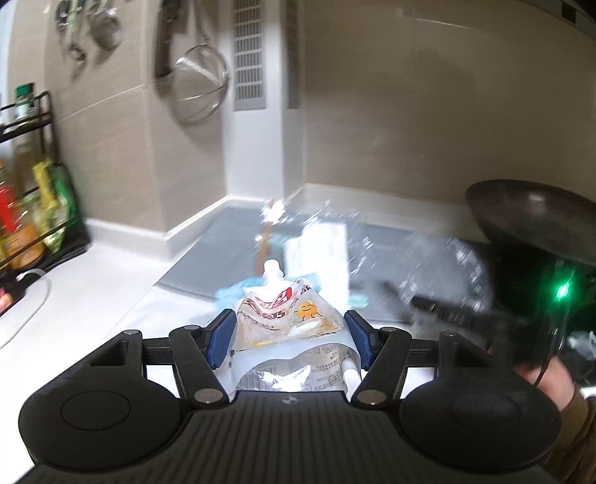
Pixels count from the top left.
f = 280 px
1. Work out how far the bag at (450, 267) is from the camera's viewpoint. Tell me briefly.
Roughly 42.3 centimetres.
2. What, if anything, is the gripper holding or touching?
The gripper is holding a clear and white plastic pouch with a white spout.
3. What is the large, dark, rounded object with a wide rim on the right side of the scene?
A wok
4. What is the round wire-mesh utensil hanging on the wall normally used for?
Straining or skimming food
